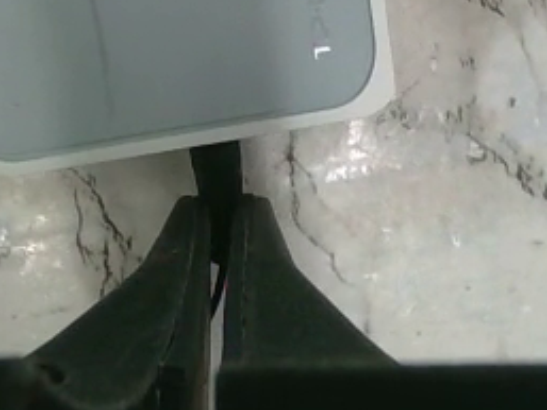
**Pixel <286, 202> is how far from the camera, in cm? Tell me briefly.**
The depth of pixel <286, 202> is 15.9cm.

**Checking: how far is pixel <492, 343> from pixel <413, 126>, in cm? Tell me briefly.**
The real-world distance between pixel <492, 343> and pixel <413, 126> is approximately 5.0cm.

**Are the camera and pixel <279, 287> separated by more than 4cm?**
Yes

**Range to pixel <426, 111>, in cm? Tell me briefly.**
Seen from the camera, pixel <426, 111> lies at a depth of 15.6cm.

**If I'm looking through this camera, how far away is pixel <413, 126>, in cm? Tell me briefly.**
From the viewpoint of this photo, pixel <413, 126> is 15.7cm away.

**I'm wondering how far pixel <286, 202> is from pixel <24, 94>. Give it in cm. Tell me briefly.**
Pixel <24, 94> and pixel <286, 202> sit about 5.6cm from each other.

**Is pixel <492, 343> less than 8cm away from where the picture was taken?**
No

**Can you tell how far pixel <526, 217> is from the camera, in cm? Tell me briefly.**
The distance between the lens and pixel <526, 217> is 16.5cm.

